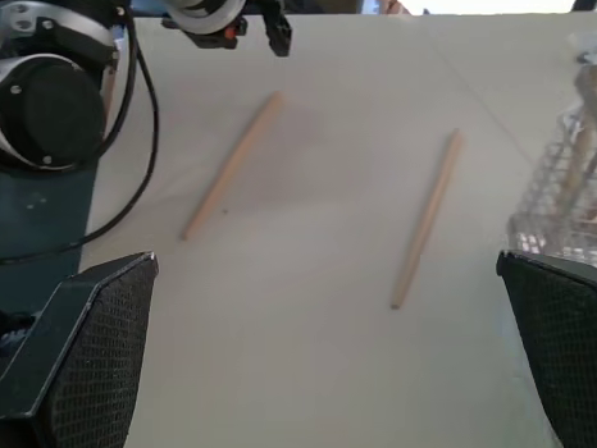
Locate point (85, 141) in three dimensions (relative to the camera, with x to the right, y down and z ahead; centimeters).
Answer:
(-12.5, -4.9, 28.6)

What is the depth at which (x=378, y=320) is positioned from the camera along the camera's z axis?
33.1cm

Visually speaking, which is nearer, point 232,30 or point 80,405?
point 80,405

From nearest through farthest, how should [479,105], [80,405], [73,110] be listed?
[80,405]
[73,110]
[479,105]

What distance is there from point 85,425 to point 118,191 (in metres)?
0.37

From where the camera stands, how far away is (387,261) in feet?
1.22

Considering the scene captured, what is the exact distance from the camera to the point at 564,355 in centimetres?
8.4

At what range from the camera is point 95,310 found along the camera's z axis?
7.0 cm

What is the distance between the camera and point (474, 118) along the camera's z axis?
0.54 m

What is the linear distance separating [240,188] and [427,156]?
17.9 centimetres

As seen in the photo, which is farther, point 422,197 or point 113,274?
point 422,197

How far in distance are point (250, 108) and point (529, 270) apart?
17.59 inches

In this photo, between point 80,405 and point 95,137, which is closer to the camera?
point 80,405

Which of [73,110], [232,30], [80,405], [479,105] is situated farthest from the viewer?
[479,105]

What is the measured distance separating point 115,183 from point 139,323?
1.150 feet

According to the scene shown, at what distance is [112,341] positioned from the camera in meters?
0.07

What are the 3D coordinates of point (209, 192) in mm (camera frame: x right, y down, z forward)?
(-74, -26, 414)

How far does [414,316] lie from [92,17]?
0.27m

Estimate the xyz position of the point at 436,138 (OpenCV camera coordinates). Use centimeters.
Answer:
(13.1, -8.2, 50.2)

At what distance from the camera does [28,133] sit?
0.26 metres

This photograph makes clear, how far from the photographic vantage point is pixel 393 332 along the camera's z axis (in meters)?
0.33

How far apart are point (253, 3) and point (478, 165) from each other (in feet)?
0.80

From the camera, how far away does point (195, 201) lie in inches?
15.90
